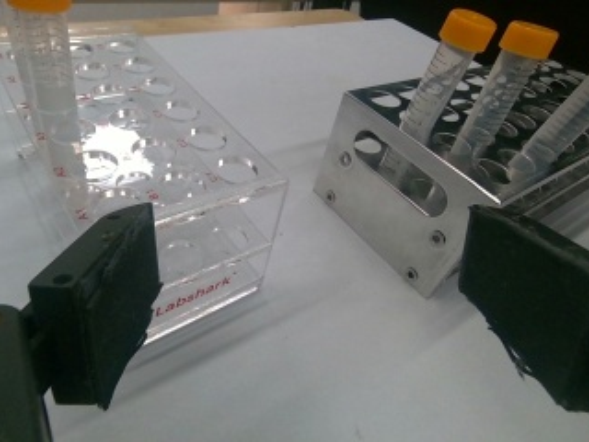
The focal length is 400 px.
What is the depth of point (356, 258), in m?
0.235
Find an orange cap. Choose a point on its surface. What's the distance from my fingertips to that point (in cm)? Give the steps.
Where the fingertips would meet: pixel (304, 228), depth ≈ 11.2 cm
Orange cap: pixel (531, 39), depth ≈ 17.3 cm
Ahead = object depth − fingertip depth = 17.3 − 11.2 = 6.1 cm
Right of the fingertips ≈ 10.5 cm
Down from the fingertips ≈ -8.1 cm
Total distance = √(ahead² + right² + down²) = √(6.1² + 10.5² + (-8.1)²) = 14.6 cm
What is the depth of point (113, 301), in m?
0.065
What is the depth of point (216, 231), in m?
0.165
